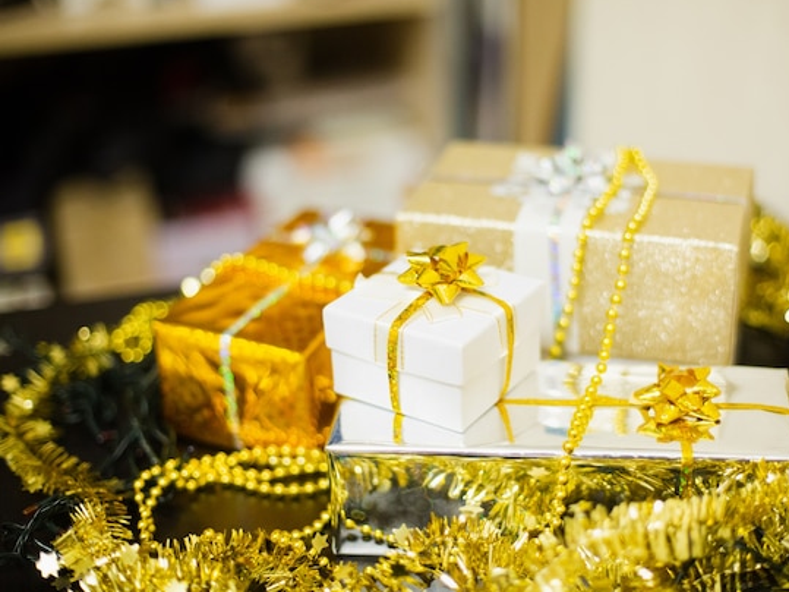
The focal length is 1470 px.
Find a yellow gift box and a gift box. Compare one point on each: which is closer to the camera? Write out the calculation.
Yellow gift box: pixel (548, 235), depth ≈ 72.4 cm
Gift box: pixel (533, 453), depth ≈ 63.4 cm
Comparison: 63.4 < 72.4
Closer to the camera: gift box
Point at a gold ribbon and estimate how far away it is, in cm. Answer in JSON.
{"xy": [663, 408], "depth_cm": 65.3}
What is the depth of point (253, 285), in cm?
75.8
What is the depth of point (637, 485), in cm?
63.8
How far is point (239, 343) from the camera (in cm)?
69.7
